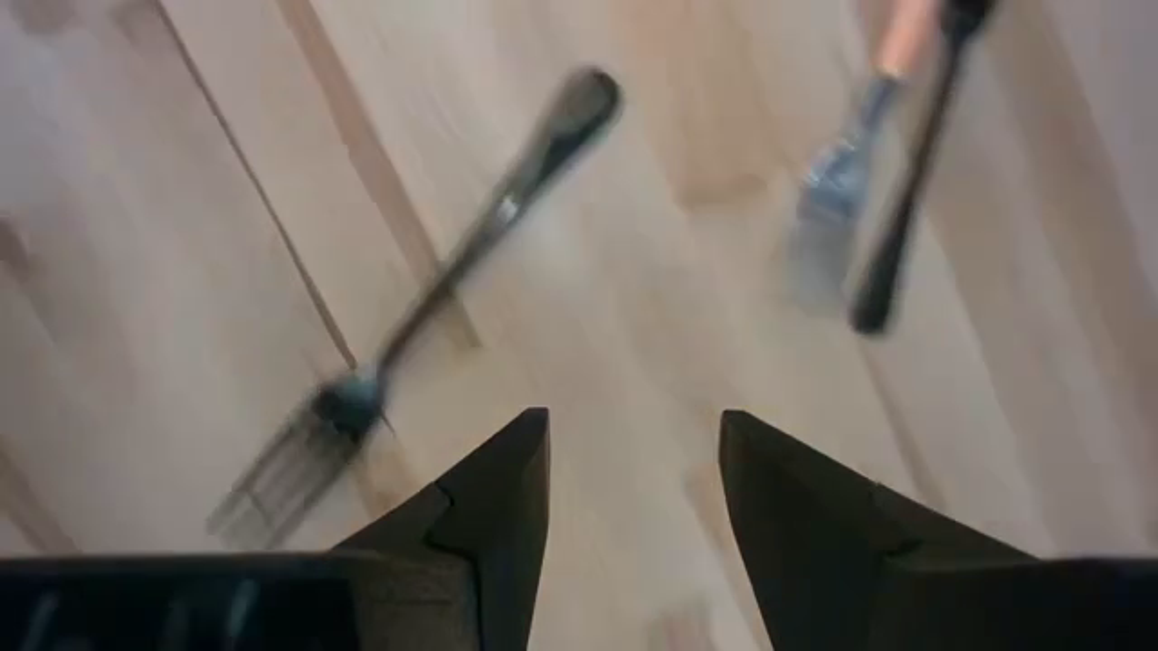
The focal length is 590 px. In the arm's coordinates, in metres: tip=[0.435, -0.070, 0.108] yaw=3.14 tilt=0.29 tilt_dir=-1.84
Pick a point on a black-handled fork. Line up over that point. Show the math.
Black-handled fork: pixel (308, 454)
Spot straight below the gripper: (589, 362)
Offset right in the image ≈ -0.104 m
Offset up in the image ≈ -0.032 m
Image right, in the arm's axes = (cos(yaw), sin(yaw)) = (cos(3.14), sin(3.14)) = (-1.000, 0.002)
Image up, in the arm's axes = (-sin(yaw), cos(yaw)) = (-0.002, -1.000)
Move = offset right * image right + offset up * image up = -0.104 * (-1.000, 0.002) + (-0.032) * (-0.002, -1.000) = (0.104, 0.032) m
New position = tip + move = (0.435, -0.070) + (0.104, 0.032) = (0.539, -0.038) m
Distance to move = sqrt(0.104^2 + 0.032^2) = 0.109 m
Lined up already (within 0.02 m)? 0.109 >= 0.02, so no
